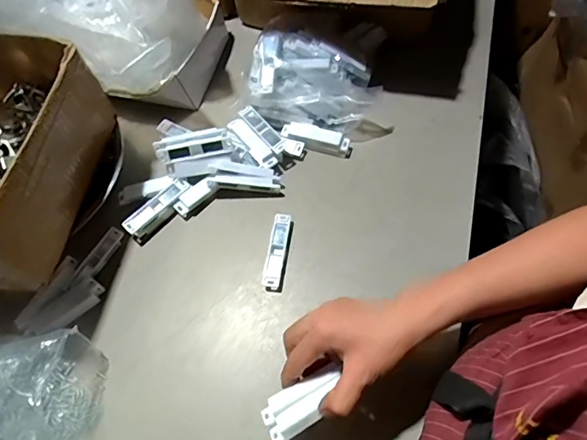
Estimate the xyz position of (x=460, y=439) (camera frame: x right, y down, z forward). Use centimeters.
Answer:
(12.9, 17.0, 36.4)

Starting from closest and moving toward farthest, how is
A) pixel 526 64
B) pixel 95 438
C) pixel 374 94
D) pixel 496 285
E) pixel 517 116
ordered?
pixel 496 285, pixel 95 438, pixel 374 94, pixel 517 116, pixel 526 64

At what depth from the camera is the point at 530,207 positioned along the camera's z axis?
95.4 centimetres

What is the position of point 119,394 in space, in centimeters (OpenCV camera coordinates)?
(-18.8, 18.9, 51.1)

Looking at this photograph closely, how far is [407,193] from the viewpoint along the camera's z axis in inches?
23.54

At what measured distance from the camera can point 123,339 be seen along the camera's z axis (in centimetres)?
54.8

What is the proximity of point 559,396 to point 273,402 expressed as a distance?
268 mm

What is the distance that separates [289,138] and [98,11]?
0.317 meters

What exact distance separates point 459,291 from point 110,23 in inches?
22.26

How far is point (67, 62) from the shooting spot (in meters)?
0.480

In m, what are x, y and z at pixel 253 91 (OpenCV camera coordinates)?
(-0.054, -0.174, 0.629)

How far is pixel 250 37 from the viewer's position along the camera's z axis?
29.17 inches

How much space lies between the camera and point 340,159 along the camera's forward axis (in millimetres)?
626

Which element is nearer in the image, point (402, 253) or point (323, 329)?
point (323, 329)

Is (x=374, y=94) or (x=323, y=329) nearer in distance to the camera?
(x=323, y=329)

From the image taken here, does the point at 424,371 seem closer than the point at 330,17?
Yes

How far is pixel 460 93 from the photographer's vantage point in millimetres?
673

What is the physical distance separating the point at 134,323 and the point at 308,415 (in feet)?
0.833

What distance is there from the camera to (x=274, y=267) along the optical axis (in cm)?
55.8

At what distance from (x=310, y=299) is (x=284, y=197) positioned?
0.139 metres

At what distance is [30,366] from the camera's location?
0.502 m

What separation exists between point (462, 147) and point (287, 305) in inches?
12.29

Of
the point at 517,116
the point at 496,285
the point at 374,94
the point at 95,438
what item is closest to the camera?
the point at 496,285
